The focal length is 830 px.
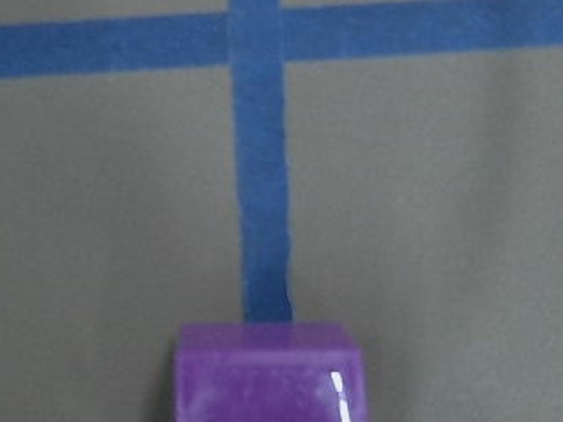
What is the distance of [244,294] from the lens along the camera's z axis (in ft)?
0.534

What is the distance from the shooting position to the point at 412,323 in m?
0.165

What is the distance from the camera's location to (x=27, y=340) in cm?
16.2

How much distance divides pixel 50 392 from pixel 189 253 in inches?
1.57

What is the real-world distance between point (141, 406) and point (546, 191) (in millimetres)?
89

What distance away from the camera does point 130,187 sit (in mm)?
160

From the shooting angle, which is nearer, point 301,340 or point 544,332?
point 301,340

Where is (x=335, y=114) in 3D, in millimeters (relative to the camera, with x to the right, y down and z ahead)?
(10, -18, 161)

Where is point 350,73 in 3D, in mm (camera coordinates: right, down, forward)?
(13, -26, 160)

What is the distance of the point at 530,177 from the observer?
6.43 inches

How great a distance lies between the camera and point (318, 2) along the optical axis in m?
0.159

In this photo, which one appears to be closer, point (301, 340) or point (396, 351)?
point (301, 340)

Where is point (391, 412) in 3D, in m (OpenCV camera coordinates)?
(0.022, 0.040, 0.166)

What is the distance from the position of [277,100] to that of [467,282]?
0.051 meters

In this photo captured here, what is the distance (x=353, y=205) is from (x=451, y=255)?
0.021 metres

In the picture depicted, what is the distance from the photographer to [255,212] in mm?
161

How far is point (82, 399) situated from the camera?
0.536 ft

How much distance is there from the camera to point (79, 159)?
15.9cm
